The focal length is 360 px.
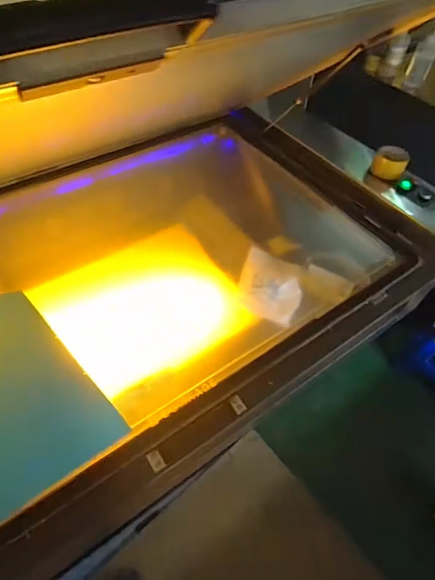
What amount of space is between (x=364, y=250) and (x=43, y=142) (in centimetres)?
102.2

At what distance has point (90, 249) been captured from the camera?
1219 mm

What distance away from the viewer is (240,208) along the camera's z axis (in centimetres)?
130.3

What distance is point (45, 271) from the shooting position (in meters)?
1.15

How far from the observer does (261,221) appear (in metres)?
1.29

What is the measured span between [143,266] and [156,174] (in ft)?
1.07

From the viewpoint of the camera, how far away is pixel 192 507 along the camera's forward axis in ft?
4.23

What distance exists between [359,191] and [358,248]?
6.39 inches

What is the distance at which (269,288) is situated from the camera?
1.03 metres

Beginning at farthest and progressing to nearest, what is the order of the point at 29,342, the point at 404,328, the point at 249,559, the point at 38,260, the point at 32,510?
the point at 404,328 → the point at 249,559 → the point at 38,260 → the point at 29,342 → the point at 32,510

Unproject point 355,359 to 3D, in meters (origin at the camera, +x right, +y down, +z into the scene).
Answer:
(0.676, 0.336, 1.841)

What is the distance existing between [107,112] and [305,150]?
0.65m

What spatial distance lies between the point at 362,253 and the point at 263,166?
1.419 ft

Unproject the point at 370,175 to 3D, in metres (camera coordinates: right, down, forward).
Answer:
(0.435, -0.331, 1.042)

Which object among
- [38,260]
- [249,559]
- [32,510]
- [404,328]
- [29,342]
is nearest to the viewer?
[32,510]

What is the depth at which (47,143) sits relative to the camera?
109.5cm

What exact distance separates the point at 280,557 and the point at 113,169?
140.9cm

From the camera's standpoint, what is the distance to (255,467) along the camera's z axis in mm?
1387

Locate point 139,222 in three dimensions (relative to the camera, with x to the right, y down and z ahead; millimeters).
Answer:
(-277, -242, 1259)

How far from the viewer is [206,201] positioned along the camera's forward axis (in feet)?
4.18

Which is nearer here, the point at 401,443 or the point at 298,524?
the point at 298,524

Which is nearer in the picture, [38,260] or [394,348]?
[38,260]

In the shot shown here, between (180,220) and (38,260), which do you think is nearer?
(38,260)
